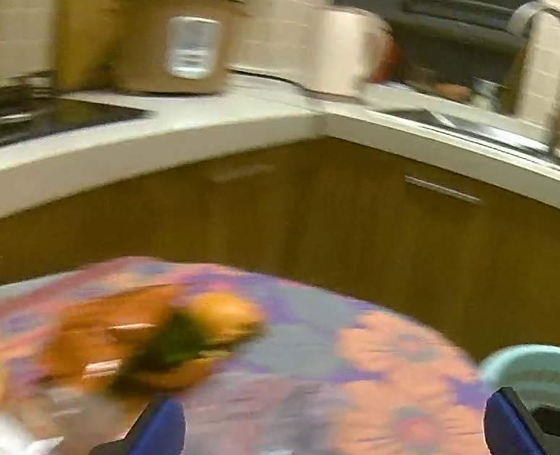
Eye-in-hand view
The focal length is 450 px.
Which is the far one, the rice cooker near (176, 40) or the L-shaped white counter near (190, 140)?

the rice cooker

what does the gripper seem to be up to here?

it seems to be moving over a kitchen table with some items on it, maybe to pick up or tidy something, though the exact task isn't clear.

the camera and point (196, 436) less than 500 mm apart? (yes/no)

yes

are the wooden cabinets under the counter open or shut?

the wooden cabinets are shut.

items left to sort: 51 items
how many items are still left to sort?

there are 51 items left to sort.

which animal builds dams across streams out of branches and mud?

a beaver

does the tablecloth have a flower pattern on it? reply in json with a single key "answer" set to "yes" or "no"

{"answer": "yes"}

